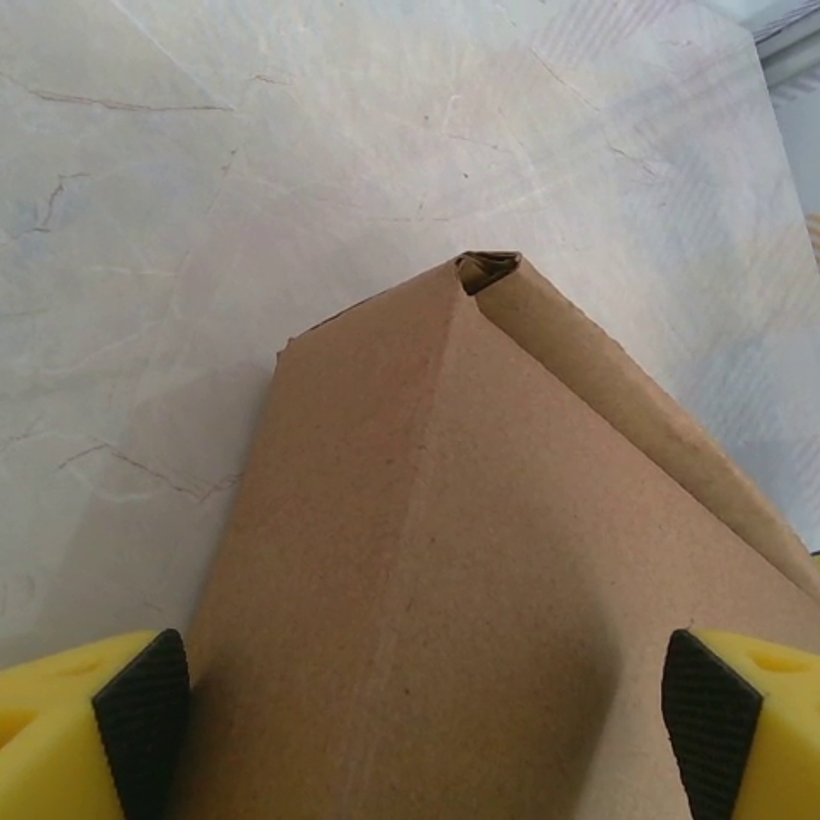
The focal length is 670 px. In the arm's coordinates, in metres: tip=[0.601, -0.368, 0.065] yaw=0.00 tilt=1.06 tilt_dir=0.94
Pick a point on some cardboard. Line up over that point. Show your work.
Cardboard: at (468, 550)
Spot straight below the gripper: (424, 666)
Offset right in the picture: about -0.005 m, after correcting for the viewing angle (in raw pixels, the point is right of the landing spot)
Offset up in the picture: about 0.014 m
Picture right, in the arm's axes = (cos(yaw), sin(yaw)) = (cos(0.00), sin(0.00)) = (1.000, 0.000)
Picture up, in the arm's axes = (-sin(yaw), cos(yaw)) = (0.000, 1.000)
Move = offset right * picture right + offset up * picture up = -0.005 * (1.000, 0.000) + 0.014 * (0.000, 1.000) = (-0.005, 0.014) m
Target = tip + move = (0.601, -0.368) + (-0.005, 0.014) = (0.596, -0.354) m
Length of the move = sqrt((-0.005)^2 + 0.014^2) = 0.015 m
Lined up before moving (within 0.02 m)? 0.015 < 0.02, so yes
